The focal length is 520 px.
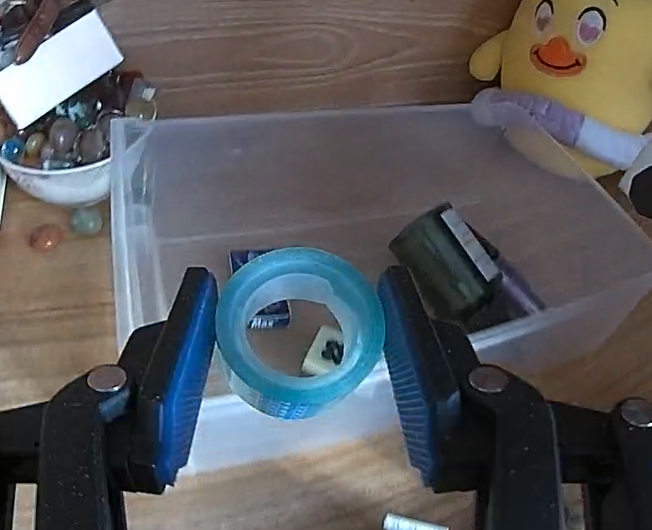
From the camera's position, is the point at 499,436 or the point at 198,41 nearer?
the point at 499,436

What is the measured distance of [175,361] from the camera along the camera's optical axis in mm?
86

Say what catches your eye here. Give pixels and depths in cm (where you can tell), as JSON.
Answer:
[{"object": "die", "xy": [323, 352], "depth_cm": 23.7}, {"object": "blue tape roll", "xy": [300, 277], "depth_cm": 12.4}, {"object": "dark green bottle", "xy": [438, 260], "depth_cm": 25.4}, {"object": "clear plastic bin", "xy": [568, 198]}]

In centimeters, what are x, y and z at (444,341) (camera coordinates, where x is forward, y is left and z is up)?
(9.3, -2.2, -1.5)

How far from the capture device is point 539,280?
31.8 centimetres

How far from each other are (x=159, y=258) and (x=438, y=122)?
0.609 ft

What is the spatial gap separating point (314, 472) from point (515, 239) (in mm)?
209

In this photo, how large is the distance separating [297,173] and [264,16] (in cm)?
12.8

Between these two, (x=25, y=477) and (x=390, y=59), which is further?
(x=390, y=59)

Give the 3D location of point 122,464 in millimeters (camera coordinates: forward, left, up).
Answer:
(68, 29, -31)

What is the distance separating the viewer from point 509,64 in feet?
1.234

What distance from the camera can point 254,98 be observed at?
14.79 inches

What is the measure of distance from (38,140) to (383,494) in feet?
0.823

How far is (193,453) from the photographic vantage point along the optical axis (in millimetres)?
185

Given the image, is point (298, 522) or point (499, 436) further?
point (298, 522)

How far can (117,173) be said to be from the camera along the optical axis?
21.2 centimetres

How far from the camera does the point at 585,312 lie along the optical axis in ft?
0.685

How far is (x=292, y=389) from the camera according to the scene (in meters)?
0.112
